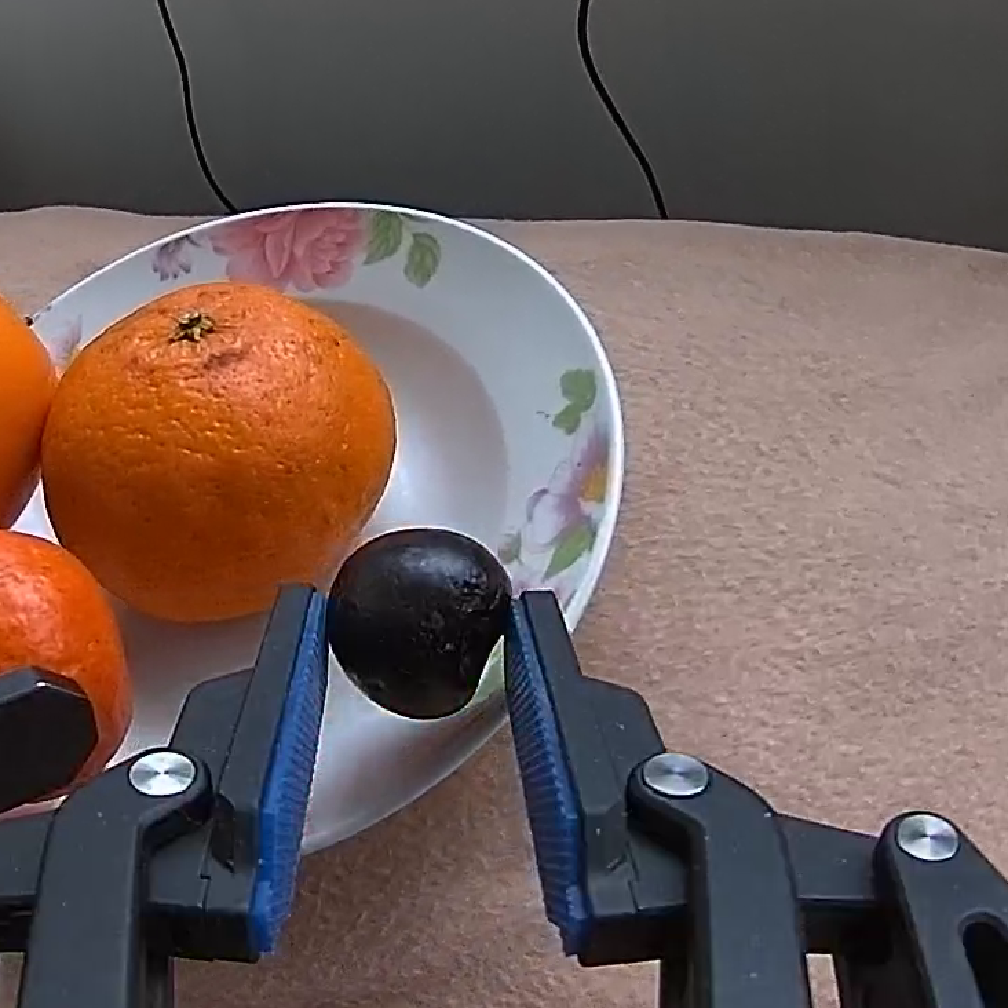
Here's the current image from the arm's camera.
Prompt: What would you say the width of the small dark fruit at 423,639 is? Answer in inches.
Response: 1.0in.

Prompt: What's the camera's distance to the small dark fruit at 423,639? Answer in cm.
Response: 11.1cm.

